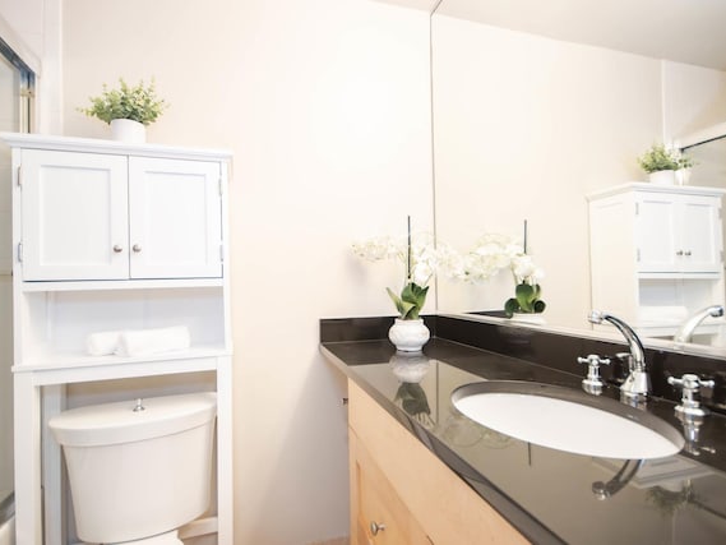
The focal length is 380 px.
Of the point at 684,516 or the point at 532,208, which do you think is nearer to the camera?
the point at 684,516

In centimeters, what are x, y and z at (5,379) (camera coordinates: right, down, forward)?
(-112, 34, 122)

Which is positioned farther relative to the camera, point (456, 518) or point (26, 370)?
point (26, 370)

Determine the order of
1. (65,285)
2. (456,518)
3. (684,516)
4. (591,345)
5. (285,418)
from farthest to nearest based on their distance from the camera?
1. (285,418)
2. (65,285)
3. (591,345)
4. (456,518)
5. (684,516)

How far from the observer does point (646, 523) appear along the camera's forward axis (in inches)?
15.2

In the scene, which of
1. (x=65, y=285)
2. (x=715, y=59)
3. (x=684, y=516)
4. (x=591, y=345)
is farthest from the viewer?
(x=65, y=285)

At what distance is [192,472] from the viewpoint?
1207 mm

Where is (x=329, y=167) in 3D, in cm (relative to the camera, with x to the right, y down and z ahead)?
(-14, -43, 159)

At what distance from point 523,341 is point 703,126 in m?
0.68

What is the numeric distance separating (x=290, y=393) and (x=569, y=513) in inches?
49.4

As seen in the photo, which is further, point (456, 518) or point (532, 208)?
point (532, 208)

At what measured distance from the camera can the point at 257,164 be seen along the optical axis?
4.94 ft

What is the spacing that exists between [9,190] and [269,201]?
2.70 feet

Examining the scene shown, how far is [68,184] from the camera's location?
1148mm

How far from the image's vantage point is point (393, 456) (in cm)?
85

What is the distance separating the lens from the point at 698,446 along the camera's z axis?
0.57 m

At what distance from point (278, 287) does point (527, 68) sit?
1.16 meters

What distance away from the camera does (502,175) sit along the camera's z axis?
137cm

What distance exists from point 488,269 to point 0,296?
5.26ft

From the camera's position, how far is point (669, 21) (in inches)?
32.1

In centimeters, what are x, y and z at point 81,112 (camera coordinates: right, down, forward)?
(-98, -55, 135)

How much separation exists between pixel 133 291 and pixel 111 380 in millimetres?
318

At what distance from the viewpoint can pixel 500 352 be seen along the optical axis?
1289 millimetres
